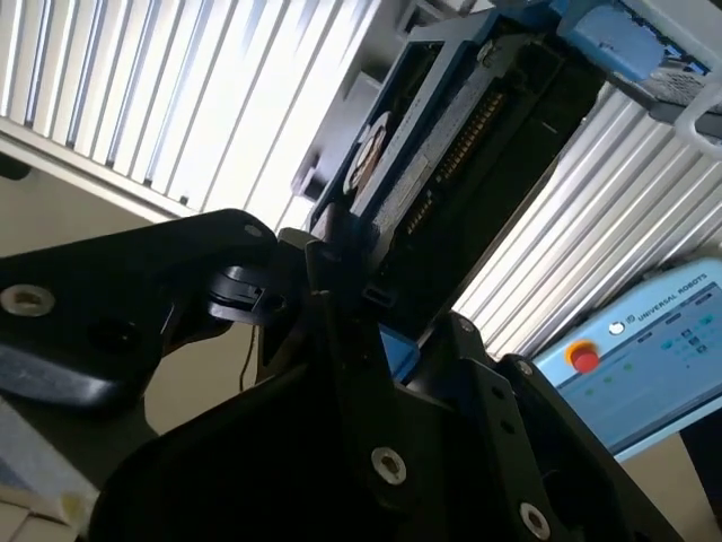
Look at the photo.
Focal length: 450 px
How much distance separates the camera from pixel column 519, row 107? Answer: About 10.0 cm.
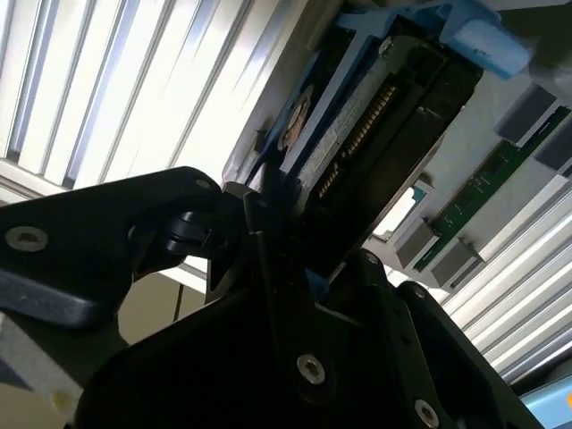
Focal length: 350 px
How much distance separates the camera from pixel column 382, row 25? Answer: About 11.2 cm.
